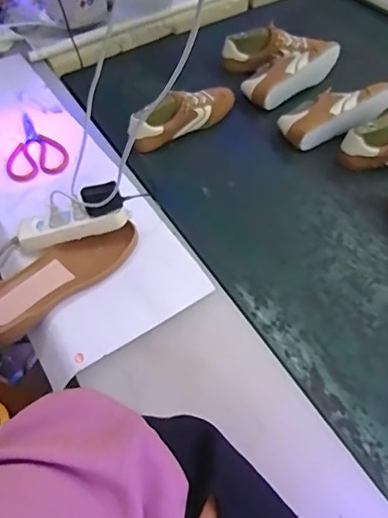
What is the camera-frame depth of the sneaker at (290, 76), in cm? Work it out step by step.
Edges: (246, 97), (340, 44)
Real size across the view ≈ 24.0 cm
Size in pixels = √((340 − 246)² + (97 − 44)²) = 108 px
Focal length ≈ 480 px
Depth = focal length × real size / size in pixels = 480 × 24.0 / 108 = 106.7 cm
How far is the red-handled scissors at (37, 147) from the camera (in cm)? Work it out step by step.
Edges: (25, 113), (25, 182)
Real size across the view ≈ 13.4 cm
Size in pixels = 182 − 113 = 69 px
Depth = focal length × real size / size in pixels = 480 × 13.4 / 69 = 93.2 cm
